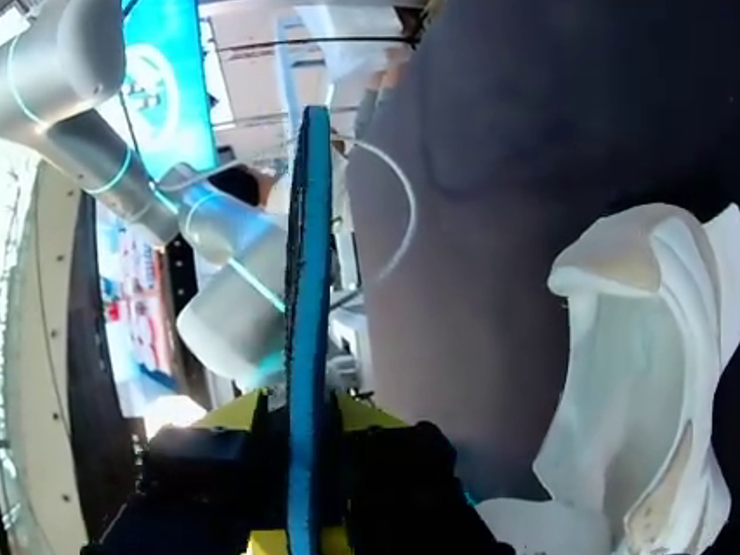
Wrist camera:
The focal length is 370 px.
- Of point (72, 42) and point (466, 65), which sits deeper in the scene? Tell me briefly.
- Point (466, 65) is the more distant one.
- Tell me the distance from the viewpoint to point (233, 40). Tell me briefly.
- Maybe 2440 millimeters.
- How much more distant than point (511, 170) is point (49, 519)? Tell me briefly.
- Looks like 2628 millimeters.
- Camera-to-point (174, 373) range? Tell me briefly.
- About 5442 millimeters from the camera.
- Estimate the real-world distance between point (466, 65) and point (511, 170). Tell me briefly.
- They're about 133 millimeters apart.
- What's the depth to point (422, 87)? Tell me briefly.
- Maybe 459 millimeters.
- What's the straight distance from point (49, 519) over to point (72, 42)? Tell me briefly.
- 6463 millimeters
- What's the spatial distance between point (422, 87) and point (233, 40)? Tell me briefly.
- Straight line: 2862 millimeters.
